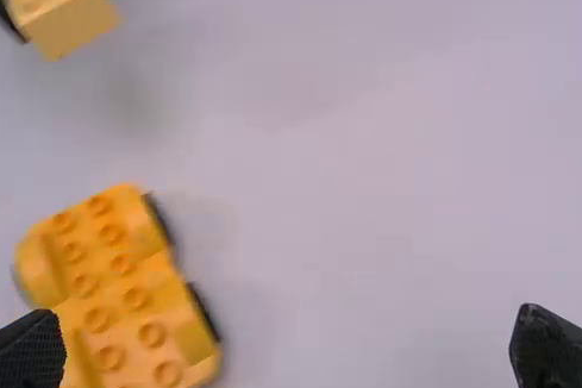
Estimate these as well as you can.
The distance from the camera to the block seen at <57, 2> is 16.7 centimeters.
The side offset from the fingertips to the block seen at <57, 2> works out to 8.2 centimeters to the left.
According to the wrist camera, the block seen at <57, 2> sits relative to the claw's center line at 5.2 centimeters up.
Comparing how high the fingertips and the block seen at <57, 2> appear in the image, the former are lower.
